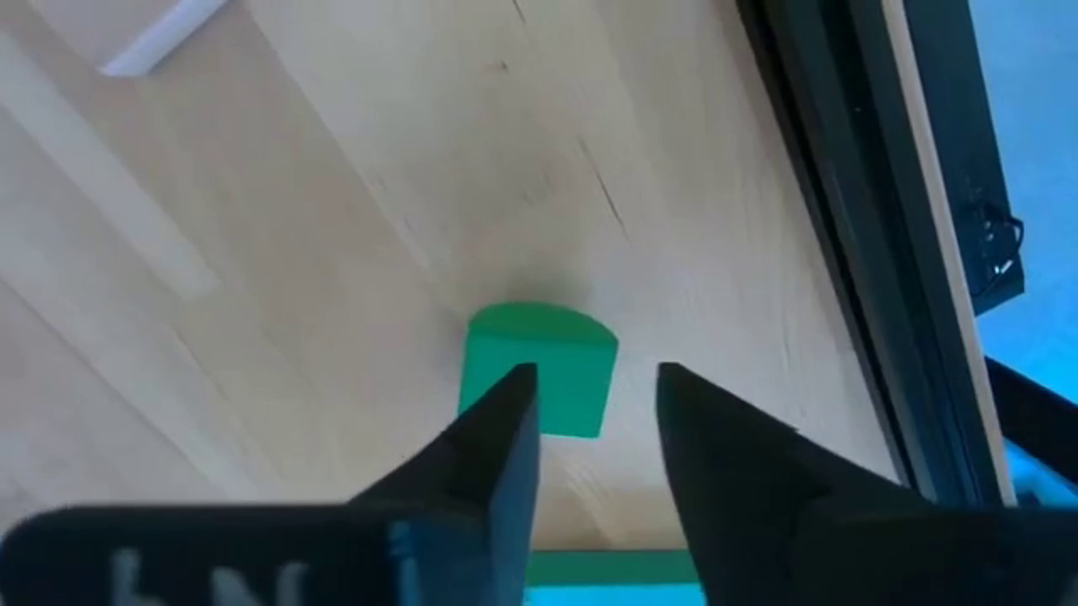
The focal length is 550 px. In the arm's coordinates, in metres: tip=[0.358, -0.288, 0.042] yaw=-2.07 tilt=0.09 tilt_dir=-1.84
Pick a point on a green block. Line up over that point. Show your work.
Green block: at (541, 334)
Where the gripper would land: (568, 330)
Gap right in the picture ≈ -0.008 m
Gap up in the picture ≈ -0.001 m
Picture right, in the arm's axes = (cos(yaw), sin(yaw)) = (cos(-2.07), sin(-2.07)) = (-0.479, -0.878)
Picture up, in the arm's axes = (-sin(yaw), cos(yaw)) = (0.878, -0.479)
Move = gap right * picture right + gap up * picture up = -0.008 * (-0.479, -0.878) + (-0.001) * (0.878, -0.479) = (0.003, 0.008) m
Target = tip + move = (0.358, -0.288) + (0.003, 0.008) = (0.361, -0.280) m
Length of the move = sqrt(0.003^2 + 0.008^2) = 0.009 m
Lined up before moving (within 0.02 m)? 0.009 < 0.02, so yes
